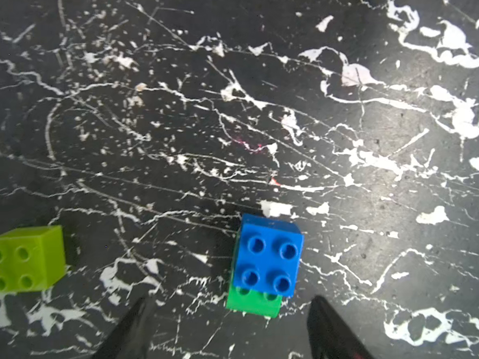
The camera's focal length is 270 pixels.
Q1. Forward distance along the approach axis, fingertips to the dark green brick at (253, 301)? [centimetres] A rough figure will do. Tell me briefly.
A1. Something like 4 cm.

Q2. Determine if the blue brick at (268, 255) is positioned left of the end effector. (Y/N)
A2. N

Q3. Would the gripper still be short of the blue brick at (268, 255) after advancing 9 cm in the direction it points? (Y/N)
A3. N

